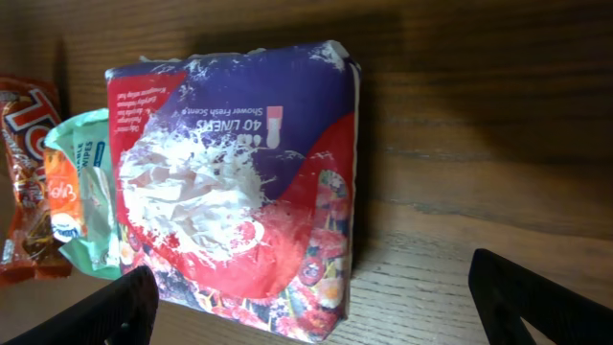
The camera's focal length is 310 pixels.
(1) The point at (73,93): how much farther than the point at (546,227)?
(a) 222 mm (b) 130 mm
Solution: (b)
(2) From where this photo was taken, how far away is the point at (333,292)?
(a) 12 mm (b) 27 mm (c) 122 mm (d) 57 mm
Solution: (c)
(3) Tell me the distance from the camera to the point at (380,162).
(a) 50 mm (b) 282 mm (c) 89 mm (d) 159 mm
Solution: (d)
(4) Judge whether the point at (278,275) lies more than 200 mm away from the camera.
(a) No (b) Yes
Solution: (a)
(5) Find the distance between the point at (288,95) and the camera.
(a) 69 mm (b) 118 mm (c) 349 mm (d) 203 mm
Solution: (b)
(6) How far away from the viewer does the point at (210,103) sit?
(a) 129 mm (b) 76 mm
Solution: (a)
